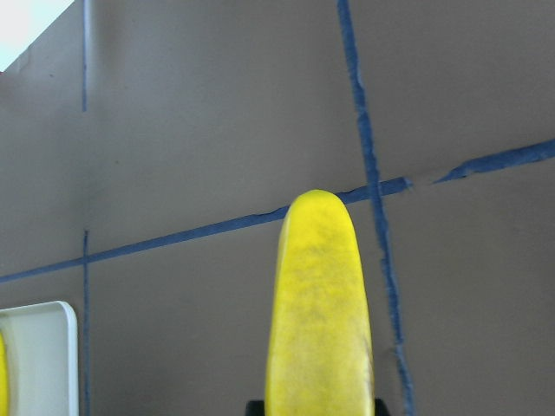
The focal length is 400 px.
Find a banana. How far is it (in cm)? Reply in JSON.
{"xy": [318, 368], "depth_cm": 12.6}
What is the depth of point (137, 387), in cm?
42.7
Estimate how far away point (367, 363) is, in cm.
12.9
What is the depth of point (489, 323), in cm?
23.5
